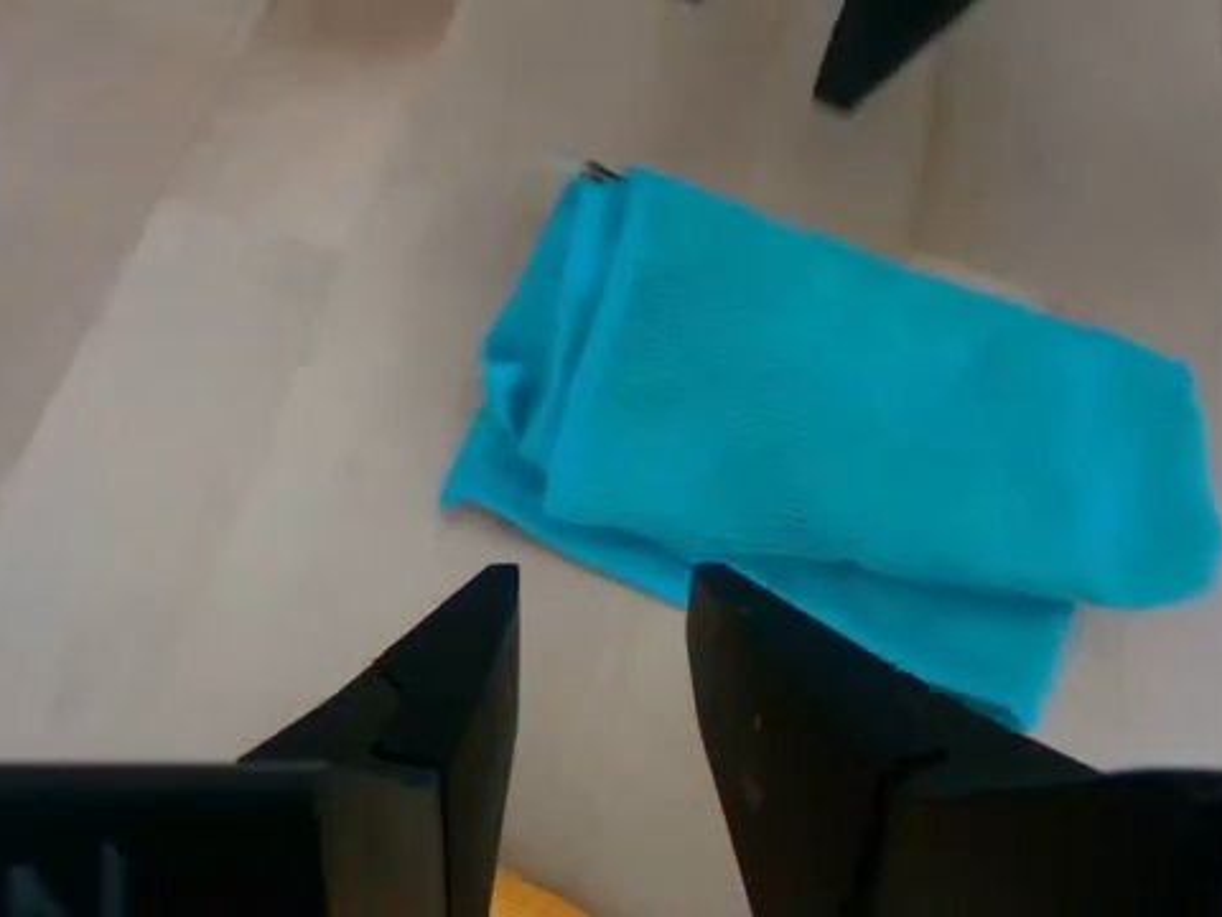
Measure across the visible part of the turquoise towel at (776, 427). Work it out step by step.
True size ~ 16.0 cm
Opposite edges: (494, 327), (1207, 580)
Size in pixels = sqrt((1207 - 494)**2 + (580 - 327)**2) = 757 px
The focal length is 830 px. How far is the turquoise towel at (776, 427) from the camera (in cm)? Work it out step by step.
Depth = focal length * true size / size in pixels = 830 * 16.0 / 757 = 17.5 cm
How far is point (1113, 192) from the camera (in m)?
0.241
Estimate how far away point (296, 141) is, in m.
0.212
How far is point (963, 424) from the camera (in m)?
0.178
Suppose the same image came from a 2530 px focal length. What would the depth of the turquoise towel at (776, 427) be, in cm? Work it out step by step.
Depth = focal length * true size / size in pixels = 2530 * 16.0 / 757 = 53.5 cm
